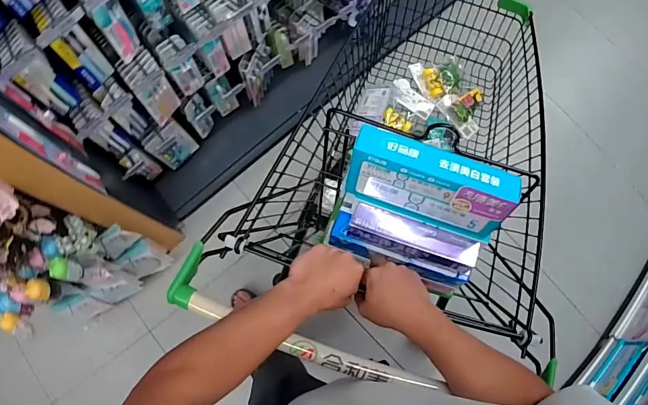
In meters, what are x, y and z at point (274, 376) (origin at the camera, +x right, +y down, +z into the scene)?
(-0.093, 0.359, 0.792)

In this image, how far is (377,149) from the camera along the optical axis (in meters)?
0.499

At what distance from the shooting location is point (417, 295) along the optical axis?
0.500 m

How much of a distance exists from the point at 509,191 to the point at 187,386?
16.65 inches

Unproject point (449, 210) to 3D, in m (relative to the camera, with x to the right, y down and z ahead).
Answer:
(0.167, 0.014, 0.539)

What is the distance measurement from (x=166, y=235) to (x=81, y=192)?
41.3 centimetres

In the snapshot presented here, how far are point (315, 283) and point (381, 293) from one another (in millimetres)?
84

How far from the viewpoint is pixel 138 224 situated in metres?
1.050

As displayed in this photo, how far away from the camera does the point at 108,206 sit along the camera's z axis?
0.903 meters

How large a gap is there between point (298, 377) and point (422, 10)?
4.738 feet

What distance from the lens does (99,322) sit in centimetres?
134.1

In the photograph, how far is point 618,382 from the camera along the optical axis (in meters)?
1.017

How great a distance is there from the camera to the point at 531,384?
0.394 m

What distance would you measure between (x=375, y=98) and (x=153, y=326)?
1090 millimetres

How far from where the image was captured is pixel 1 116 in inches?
19.59

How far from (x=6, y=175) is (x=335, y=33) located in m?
1.234

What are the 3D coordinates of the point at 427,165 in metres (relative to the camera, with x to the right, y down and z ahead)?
(0.126, -0.043, 0.493)

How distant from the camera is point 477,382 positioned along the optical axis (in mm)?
409
